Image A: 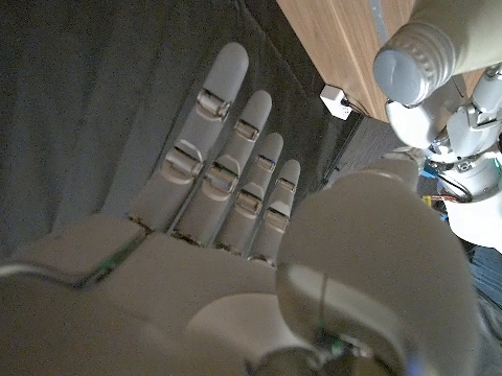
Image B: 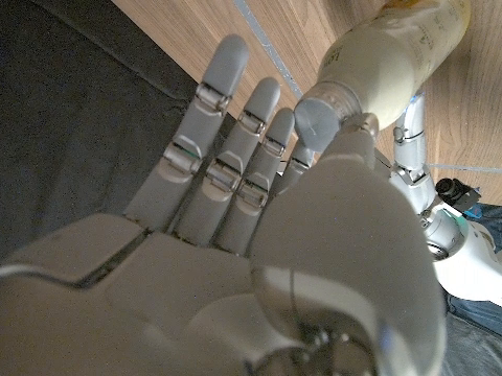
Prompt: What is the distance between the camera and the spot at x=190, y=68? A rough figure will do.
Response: around 57 cm

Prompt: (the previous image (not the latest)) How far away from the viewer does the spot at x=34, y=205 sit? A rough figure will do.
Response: around 47 cm

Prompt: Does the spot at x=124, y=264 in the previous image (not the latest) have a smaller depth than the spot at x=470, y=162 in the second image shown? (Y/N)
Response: Y

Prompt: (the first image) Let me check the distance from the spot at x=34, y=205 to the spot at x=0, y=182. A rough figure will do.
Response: around 6 cm

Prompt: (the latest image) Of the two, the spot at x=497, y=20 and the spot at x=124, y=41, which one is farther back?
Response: the spot at x=124, y=41

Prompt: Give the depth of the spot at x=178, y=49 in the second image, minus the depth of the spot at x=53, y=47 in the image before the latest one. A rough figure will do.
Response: 13 cm

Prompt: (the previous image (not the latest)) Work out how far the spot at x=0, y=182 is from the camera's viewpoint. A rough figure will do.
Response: around 42 cm

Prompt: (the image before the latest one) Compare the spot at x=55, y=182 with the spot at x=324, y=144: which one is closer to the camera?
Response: the spot at x=55, y=182

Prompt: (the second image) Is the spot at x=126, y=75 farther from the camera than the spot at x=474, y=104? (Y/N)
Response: Y

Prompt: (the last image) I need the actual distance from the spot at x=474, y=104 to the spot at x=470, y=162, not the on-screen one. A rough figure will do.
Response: around 22 cm

